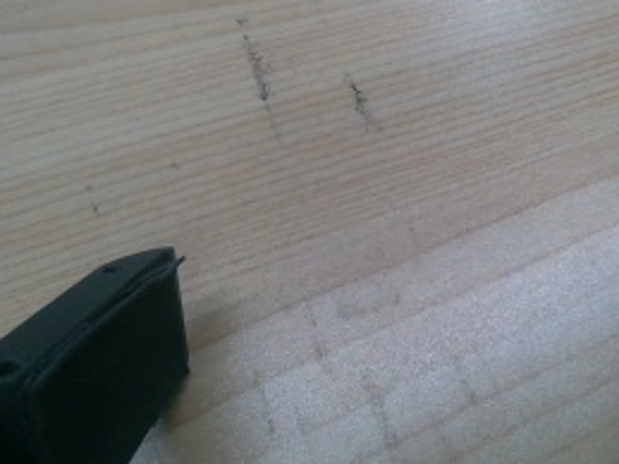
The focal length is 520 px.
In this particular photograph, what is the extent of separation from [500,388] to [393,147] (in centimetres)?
5.7

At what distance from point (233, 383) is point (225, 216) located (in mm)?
36

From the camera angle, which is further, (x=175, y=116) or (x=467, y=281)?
(x=175, y=116)

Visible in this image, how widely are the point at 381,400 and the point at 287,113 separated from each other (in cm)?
6.9

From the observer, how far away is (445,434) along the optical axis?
89mm

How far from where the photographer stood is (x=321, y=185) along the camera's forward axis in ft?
0.378

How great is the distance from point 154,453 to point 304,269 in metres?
0.043

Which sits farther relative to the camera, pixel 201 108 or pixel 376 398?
pixel 201 108

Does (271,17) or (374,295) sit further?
(271,17)

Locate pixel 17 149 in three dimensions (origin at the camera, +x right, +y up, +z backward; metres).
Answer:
(-0.067, 0.019, -0.130)

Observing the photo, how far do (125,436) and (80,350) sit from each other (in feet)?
0.053

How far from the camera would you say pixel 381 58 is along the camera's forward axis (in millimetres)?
130

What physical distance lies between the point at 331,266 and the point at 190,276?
0.094 feet

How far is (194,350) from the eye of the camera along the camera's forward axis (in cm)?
10.2

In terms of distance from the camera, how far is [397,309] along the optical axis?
100mm

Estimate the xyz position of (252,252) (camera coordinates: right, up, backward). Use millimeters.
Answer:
(-11, -4, -110)

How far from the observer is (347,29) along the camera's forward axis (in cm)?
13.6

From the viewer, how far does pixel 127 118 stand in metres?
0.131

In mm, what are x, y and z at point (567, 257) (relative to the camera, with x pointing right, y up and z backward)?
(53, -5, -100)

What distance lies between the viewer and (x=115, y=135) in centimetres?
12.9

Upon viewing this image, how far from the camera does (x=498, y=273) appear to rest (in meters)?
0.100
